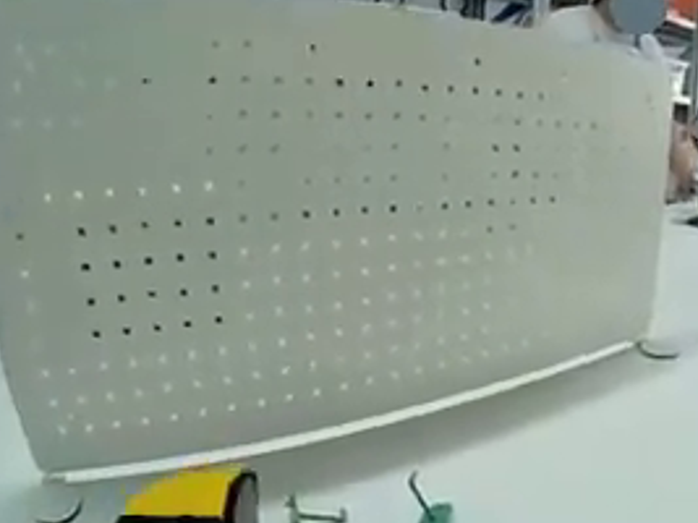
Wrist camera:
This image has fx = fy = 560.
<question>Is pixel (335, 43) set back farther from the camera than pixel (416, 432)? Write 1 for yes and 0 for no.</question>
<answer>0</answer>
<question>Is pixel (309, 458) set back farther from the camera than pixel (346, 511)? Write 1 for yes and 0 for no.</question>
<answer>1</answer>
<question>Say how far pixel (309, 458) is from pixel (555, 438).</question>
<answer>I'd say 0.224 m.</answer>
